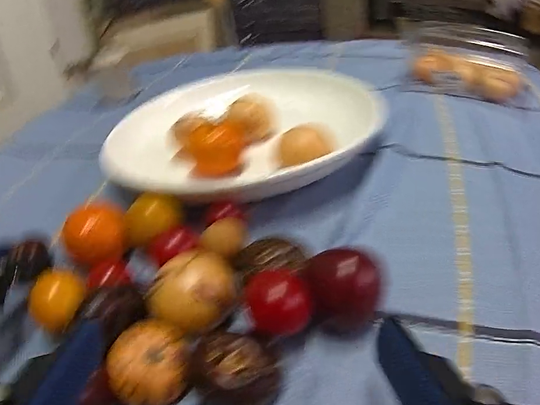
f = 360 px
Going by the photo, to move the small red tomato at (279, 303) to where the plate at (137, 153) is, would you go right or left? left
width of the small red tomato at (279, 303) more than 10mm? yes
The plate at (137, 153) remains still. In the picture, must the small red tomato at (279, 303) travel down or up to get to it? up
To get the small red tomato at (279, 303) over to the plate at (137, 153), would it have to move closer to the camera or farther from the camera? farther
